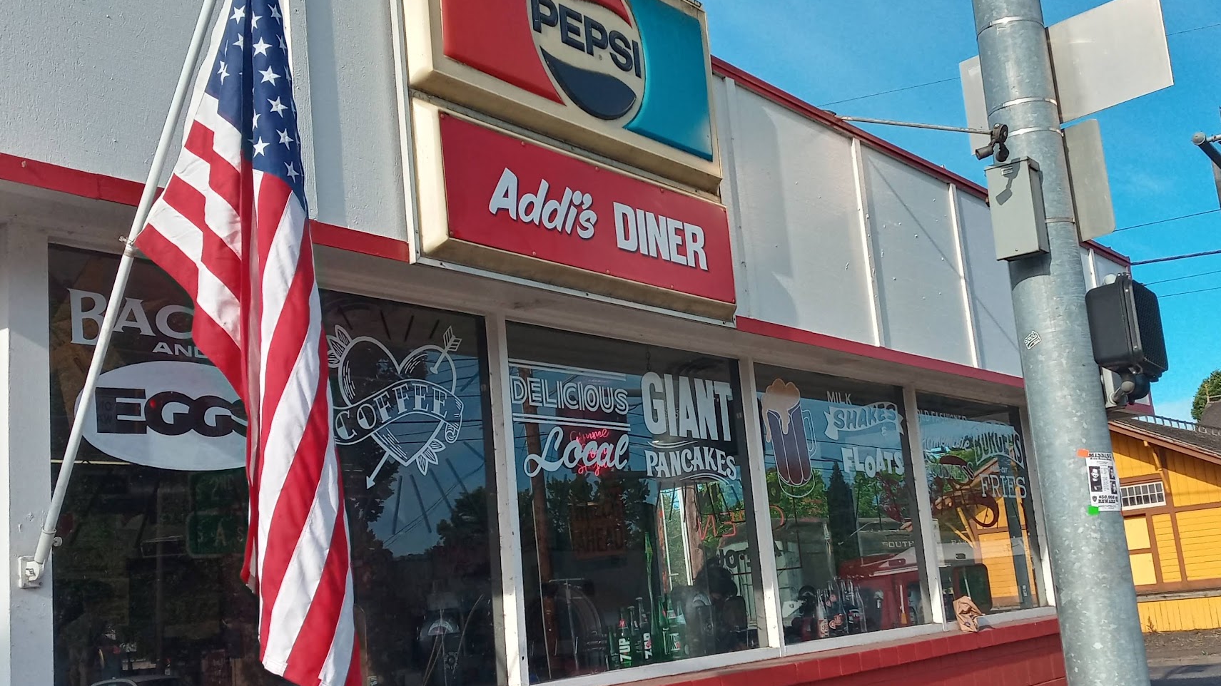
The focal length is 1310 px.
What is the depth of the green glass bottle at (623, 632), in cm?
655.9
